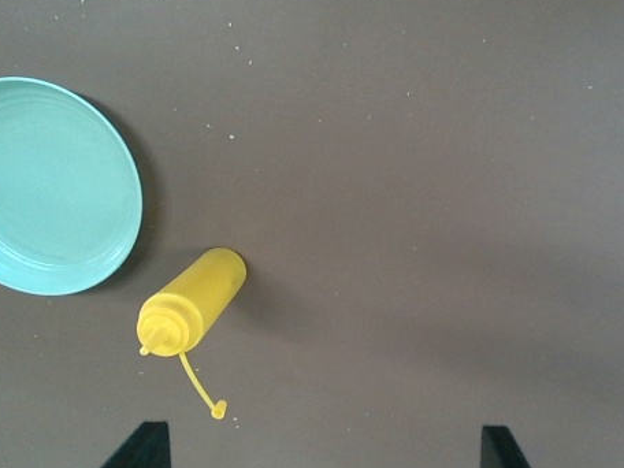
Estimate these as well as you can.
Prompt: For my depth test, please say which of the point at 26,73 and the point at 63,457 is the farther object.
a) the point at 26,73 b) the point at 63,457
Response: b)

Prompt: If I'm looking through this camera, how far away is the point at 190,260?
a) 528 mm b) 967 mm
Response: a)

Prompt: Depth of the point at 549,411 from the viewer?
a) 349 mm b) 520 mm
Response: b)

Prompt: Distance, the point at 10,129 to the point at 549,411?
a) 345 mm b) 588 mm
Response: b)

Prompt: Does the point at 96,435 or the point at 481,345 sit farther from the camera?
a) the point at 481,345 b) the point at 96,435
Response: b)

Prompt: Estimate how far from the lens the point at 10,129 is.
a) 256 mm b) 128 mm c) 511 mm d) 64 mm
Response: c)

